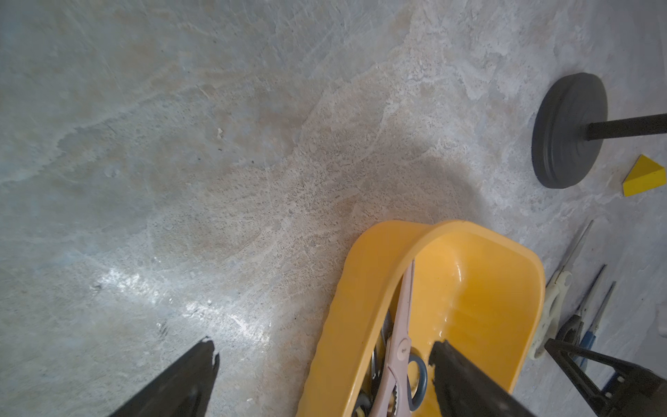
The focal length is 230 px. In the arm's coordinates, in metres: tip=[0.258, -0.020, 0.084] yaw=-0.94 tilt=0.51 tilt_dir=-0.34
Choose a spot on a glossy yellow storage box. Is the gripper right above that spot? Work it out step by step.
Glossy yellow storage box: pixel (478, 290)
Spot straight below the gripper: (281, 277)
Offset right in the image ≈ 0.173 m
Offset up in the image ≈ -0.035 m
Image right, in the arm's axes = (cos(yaw), sin(yaw)) = (cos(-0.94), sin(-0.94)) = (0.590, -0.808)
Image up, in the arm's axes = (-sin(yaw), cos(yaw)) = (0.808, 0.590)
Move = offset right · image right + offset up · image up = 0.173 · (0.590, -0.808) + (-0.035) · (0.808, 0.590) = (0.074, -0.160) m
Goal = tip + move = (0.258, -0.020) + (0.074, -0.160) = (0.332, -0.180) m
Distance to move = √(0.074² + (-0.160)²) = 0.176 m
Lined up (within 0.02 m)? 0.176 ≥ 0.02, so no
